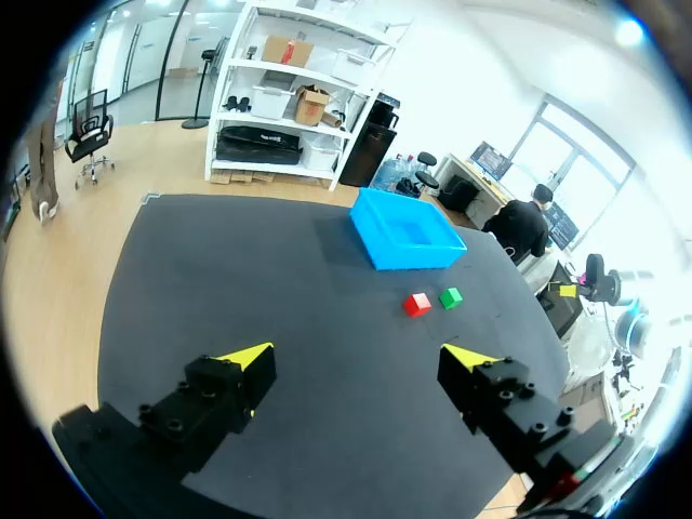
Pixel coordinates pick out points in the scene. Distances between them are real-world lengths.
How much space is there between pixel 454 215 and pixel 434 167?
693 millimetres

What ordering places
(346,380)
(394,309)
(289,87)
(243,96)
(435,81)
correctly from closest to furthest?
(346,380), (394,309), (289,87), (243,96), (435,81)

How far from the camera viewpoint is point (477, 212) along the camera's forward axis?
2.766 metres

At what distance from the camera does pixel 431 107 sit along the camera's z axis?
1903 mm

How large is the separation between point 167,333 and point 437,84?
268.7 cm

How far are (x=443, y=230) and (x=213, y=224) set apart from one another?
1.619 ft

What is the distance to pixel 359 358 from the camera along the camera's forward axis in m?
0.284

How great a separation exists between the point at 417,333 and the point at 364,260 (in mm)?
162

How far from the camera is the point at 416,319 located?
370 millimetres

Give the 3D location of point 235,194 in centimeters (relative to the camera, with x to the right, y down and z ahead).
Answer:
(-88.7, -51.6, 144.1)

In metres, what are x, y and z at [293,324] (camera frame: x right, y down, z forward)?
(-0.081, 0.078, 0.278)

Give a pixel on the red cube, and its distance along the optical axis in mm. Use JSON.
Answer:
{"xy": [416, 306], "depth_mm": 358}

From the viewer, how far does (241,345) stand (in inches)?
9.02

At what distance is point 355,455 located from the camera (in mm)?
192

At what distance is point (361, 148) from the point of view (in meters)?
1.859

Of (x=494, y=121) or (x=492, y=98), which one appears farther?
(x=494, y=121)

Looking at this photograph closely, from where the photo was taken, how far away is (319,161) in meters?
1.730

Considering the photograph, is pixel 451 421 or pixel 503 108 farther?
pixel 503 108
